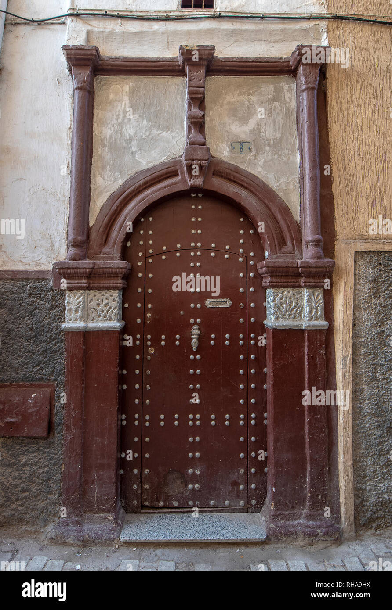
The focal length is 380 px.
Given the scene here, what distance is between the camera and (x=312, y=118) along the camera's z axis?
2.95 metres

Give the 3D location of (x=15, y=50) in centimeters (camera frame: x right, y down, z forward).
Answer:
(-148, -209, 310)

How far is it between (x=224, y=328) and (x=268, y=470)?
1150 millimetres

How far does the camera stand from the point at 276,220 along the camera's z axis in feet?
9.82

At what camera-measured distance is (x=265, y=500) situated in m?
2.97

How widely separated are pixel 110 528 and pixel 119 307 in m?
1.61

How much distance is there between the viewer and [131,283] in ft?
10.0

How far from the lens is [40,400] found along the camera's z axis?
2836mm

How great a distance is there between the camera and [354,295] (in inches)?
116

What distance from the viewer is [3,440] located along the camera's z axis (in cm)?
283

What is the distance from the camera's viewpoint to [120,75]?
3080 mm

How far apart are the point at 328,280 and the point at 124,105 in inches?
85.2

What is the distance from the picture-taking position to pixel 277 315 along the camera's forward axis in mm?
2896

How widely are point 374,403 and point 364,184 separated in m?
1.73

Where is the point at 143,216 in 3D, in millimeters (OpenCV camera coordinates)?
(-429, -729, 3102)

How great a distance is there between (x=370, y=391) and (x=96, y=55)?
335 cm

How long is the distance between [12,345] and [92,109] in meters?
1.97

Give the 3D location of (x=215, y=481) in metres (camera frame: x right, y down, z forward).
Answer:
(0.16, 1.40, 2.98)
